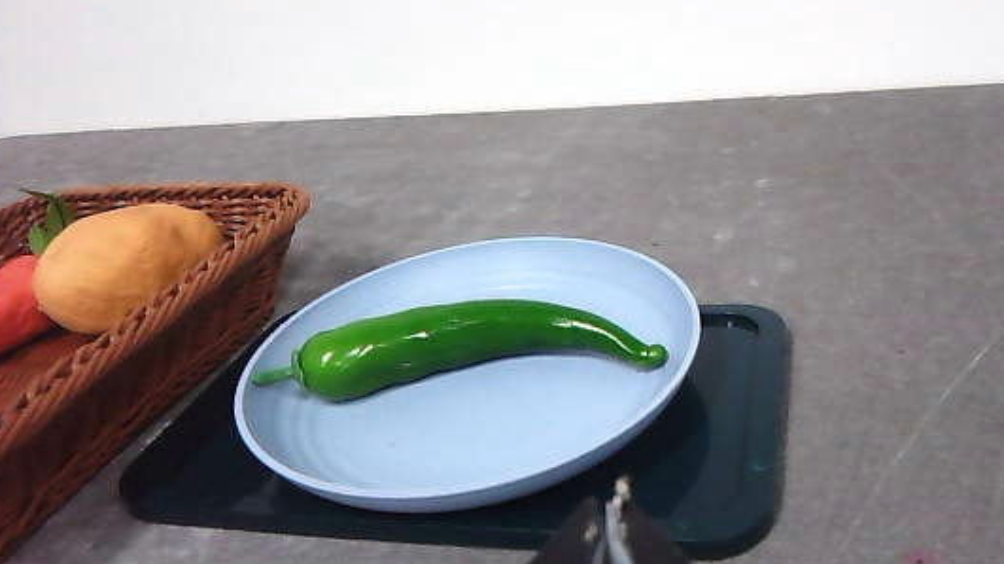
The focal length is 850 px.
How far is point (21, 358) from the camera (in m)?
0.437
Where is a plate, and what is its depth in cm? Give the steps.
Pixel: (488, 434)
Endpoints: (237, 422), (699, 329)
Apparent span = sqrt((699 - 237)^2 + (422 - 329)^2) = 471 px
Actual span ≈ 19.0 cm
Depth = focal length * actual span / apparent span = 850 * 19.0 / 471 = 34.3 cm
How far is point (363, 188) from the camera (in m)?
0.643
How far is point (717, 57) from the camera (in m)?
0.709
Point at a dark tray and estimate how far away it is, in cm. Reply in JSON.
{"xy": [702, 468], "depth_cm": 32.5}
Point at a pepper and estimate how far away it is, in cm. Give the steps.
Pixel: (362, 358)
Endpoints: (292, 362), (621, 328)
Apparent span = sqrt((621 - 292)^2 + (362 - 328)^2) = 331 px
Actual span ≈ 14.5 cm
Depth = focal length * actual span / apparent span = 850 * 14.5 / 331 = 37.2 cm
